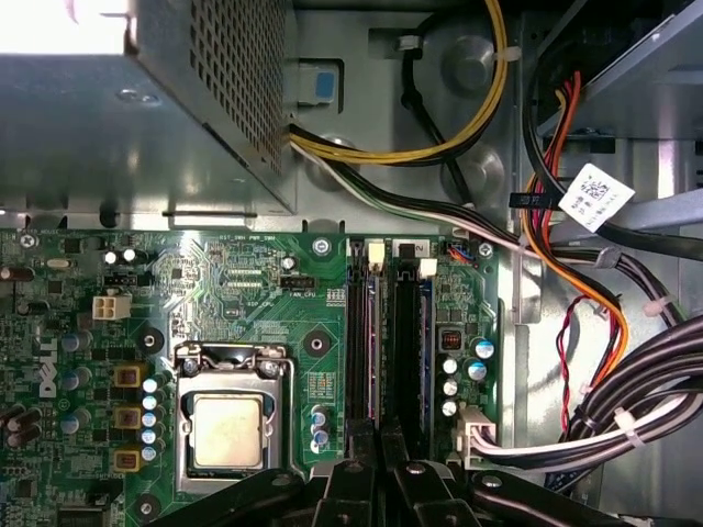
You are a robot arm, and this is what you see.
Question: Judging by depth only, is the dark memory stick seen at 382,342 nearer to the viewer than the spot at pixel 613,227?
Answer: nope

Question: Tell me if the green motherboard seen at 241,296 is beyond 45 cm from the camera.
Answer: nope

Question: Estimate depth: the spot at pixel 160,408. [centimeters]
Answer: Roughly 19.0 cm.

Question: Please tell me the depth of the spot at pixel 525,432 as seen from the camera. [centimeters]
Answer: Looks like 19.9 cm.

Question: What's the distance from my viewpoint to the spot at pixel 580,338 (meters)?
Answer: The depth is 0.205 m.

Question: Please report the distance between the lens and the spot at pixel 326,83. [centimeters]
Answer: Depth: 20.6 cm.

